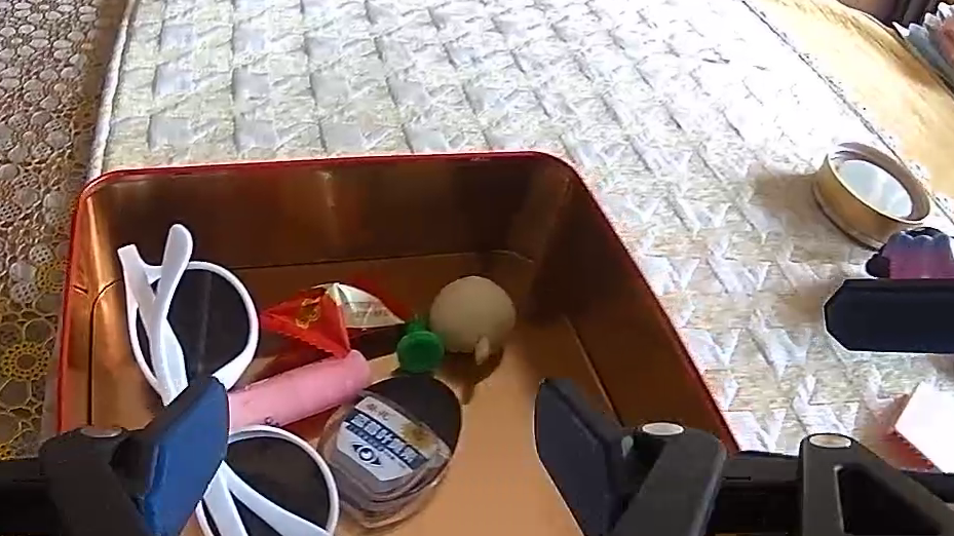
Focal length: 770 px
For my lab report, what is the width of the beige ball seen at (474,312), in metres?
Something like 0.030 metres.
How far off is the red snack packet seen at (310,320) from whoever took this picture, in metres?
Maybe 0.258 metres.
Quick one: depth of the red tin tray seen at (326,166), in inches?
It's about 10.6 inches away.
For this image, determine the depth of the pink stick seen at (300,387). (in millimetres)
Depth: 242 millimetres.
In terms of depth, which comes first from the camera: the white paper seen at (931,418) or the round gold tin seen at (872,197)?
The white paper is closest.
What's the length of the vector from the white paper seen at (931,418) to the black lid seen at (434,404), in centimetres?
approx 23.1 centimetres
